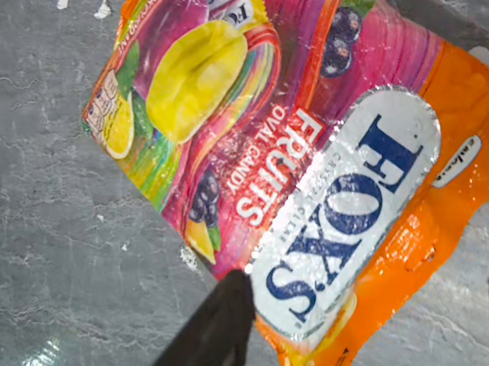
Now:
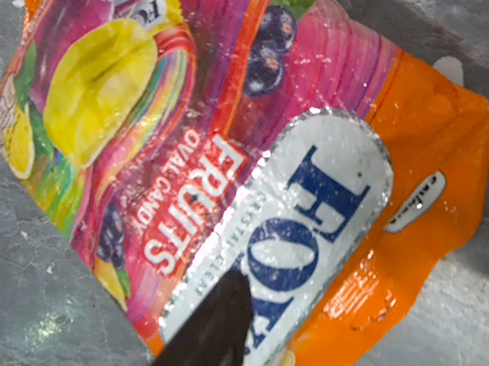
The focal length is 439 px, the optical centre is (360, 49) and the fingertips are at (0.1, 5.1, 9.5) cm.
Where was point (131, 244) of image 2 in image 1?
[225, 202]
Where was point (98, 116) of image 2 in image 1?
[198, 98]
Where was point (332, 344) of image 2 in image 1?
[388, 284]
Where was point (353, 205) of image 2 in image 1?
[410, 161]
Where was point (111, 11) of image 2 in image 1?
[207, 15]
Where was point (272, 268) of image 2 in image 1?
[345, 214]
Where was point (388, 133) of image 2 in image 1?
[437, 103]
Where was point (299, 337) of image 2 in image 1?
[362, 278]
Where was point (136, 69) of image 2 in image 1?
[230, 60]
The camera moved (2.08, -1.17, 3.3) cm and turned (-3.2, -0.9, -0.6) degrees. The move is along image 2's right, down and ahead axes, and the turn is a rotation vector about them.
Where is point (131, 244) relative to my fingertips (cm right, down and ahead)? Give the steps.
Same point in image 1: (225, 202)
Lens distortion: small
With the camera's turn undone = (225, 202) rotated by (3.2, 0.9, 0.6) degrees = (233, 173)
Shift in x = 233 - 131 = 102 px
Pixels from centre = 233 - 360 = -127 px
Depth = (focal length · move right - pixels from centre · move ahead) / shift = (439 · 2.08 - (-127) · 3.3) / 102 = (913.12 - (-419.1)) / 102 = 1332.22 / 102 = 13.1 cm
Right of the camera ≈ -6.9 cm
Down from the camera ≈ 5.4 cm
From the fingertips = (right, down, depth) - fingertips = (-6.9, 5.4, 13.1) - (0.1, 5.1, 9.5) = (-7.0, 0.3, 3.6) cm
Between the fingers? no
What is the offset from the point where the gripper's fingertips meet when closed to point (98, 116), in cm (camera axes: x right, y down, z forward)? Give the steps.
Same point in image 1: (198, 98)
Lens distortion: small
With the camera's turn undone = (198, 98) rotated by (3.2, 0.9, 0.6) degrees = (206, 71)
Shift in x = 206 - 98 = 108 px
Pixels from centre = 206 - 360 = -154 px
Depth = (focal length · move right - pixels from centre · move ahead) / shift = (439 · 2.08 - (-154) · 3.3) / 108 = (913.12 - (-508.2)) / 108 = 1421.32 / 108 = 13.2 cm
Right of the camera = (x - centre x) · depth / focal length = (98 - 360) · 13.2 / 439 = -7.9 cm
Down from the camera = (y - centre y) · depth / focal length = (116 - 49) · 13.2 / 439 = 2.0 cm
From the fingertips = (right, down, depth) - fingertips = (-7.9, 2.0, 13.2) - (0.1, 5.1, 9.5) = (-8.0, -3.1, 3.7) cm
Between the fingers? no
